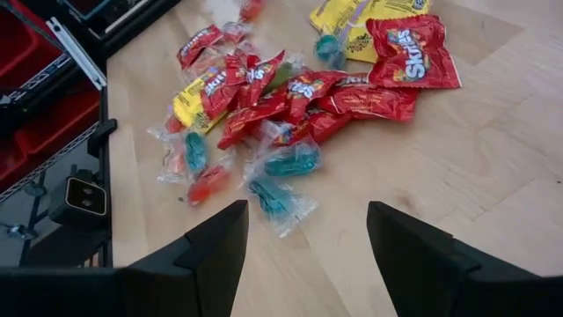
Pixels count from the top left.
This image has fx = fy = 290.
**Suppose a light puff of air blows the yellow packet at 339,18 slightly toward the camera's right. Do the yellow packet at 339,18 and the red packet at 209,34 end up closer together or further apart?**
further apart

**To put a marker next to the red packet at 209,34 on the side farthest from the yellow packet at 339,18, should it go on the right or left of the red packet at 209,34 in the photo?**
left

